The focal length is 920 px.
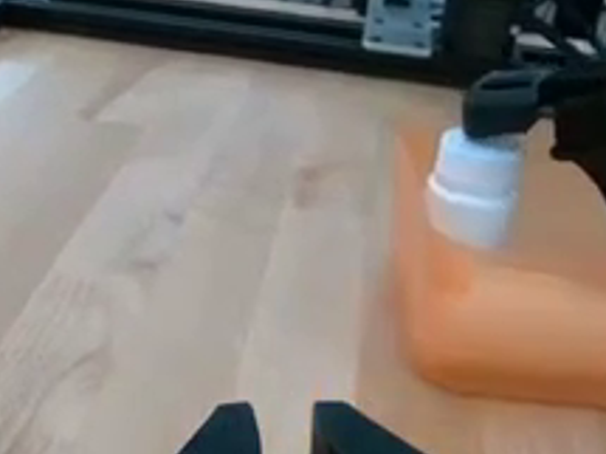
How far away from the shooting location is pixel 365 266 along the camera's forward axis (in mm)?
441

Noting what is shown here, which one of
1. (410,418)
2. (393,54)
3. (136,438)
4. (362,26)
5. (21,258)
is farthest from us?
(362,26)

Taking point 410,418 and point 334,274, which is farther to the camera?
point 334,274

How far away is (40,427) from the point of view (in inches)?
12.19

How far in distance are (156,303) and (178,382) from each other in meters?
0.06

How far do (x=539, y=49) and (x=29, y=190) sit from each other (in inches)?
16.56

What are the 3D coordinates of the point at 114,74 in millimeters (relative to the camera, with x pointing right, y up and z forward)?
(-132, 105, 629)

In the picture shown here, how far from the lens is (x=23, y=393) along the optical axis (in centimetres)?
32.4

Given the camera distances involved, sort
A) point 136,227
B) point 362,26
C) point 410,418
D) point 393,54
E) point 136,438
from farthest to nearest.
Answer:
point 362,26
point 393,54
point 136,227
point 410,418
point 136,438

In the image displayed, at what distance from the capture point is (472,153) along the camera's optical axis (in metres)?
0.38

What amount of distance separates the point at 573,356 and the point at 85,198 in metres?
0.25

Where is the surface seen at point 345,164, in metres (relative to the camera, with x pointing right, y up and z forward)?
(0.023, 0.036, 0.543)

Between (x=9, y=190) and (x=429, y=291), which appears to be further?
(x=9, y=190)

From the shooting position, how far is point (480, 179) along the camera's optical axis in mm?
379

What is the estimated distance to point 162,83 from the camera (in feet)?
2.06

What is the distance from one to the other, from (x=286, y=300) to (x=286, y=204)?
9.4 centimetres

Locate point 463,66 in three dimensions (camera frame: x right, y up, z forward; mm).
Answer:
(114, 116, 687)

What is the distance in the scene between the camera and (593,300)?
1.092 ft

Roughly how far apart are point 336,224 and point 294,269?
55 mm

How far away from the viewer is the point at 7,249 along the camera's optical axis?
1.347ft

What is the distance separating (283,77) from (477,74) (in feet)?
0.46

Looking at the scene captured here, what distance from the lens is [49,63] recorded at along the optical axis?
2.091 ft
